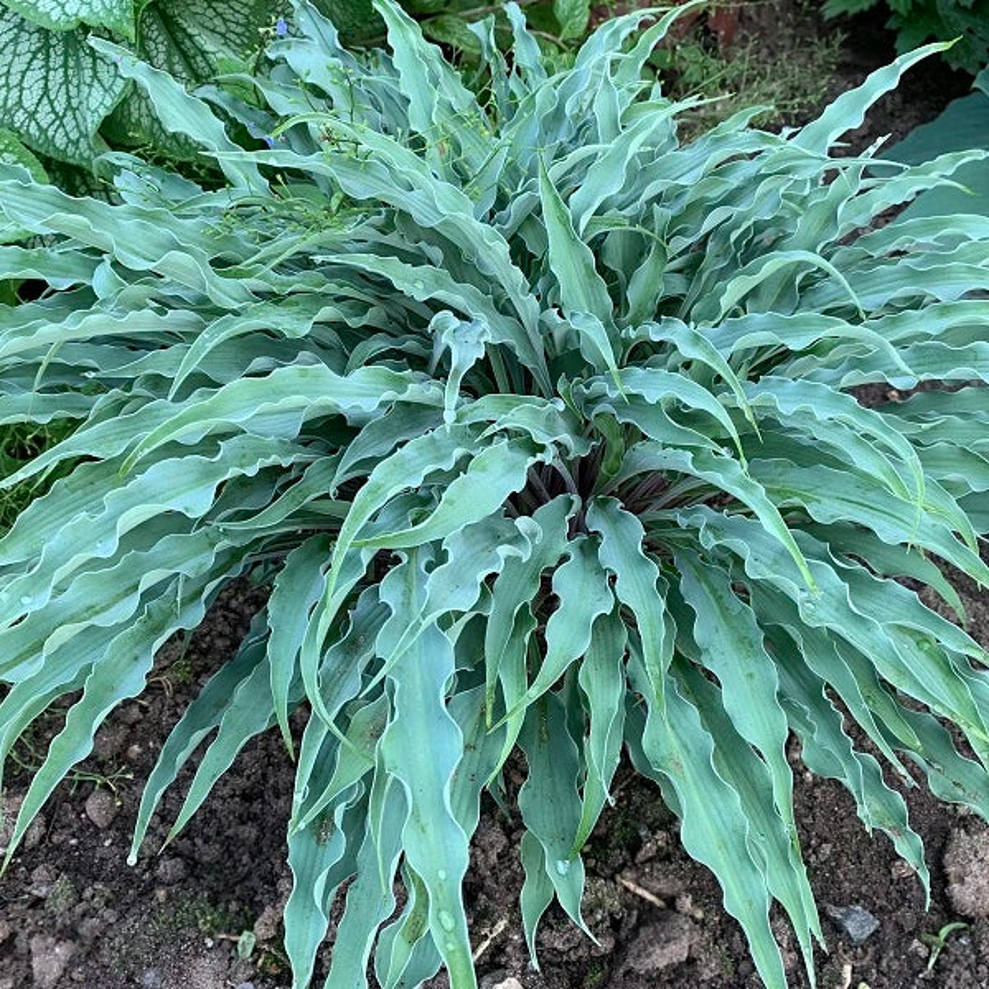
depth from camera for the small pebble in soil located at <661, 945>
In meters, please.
The depth is 0.873 meters.

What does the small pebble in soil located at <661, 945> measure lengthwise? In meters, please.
around 0.039 meters

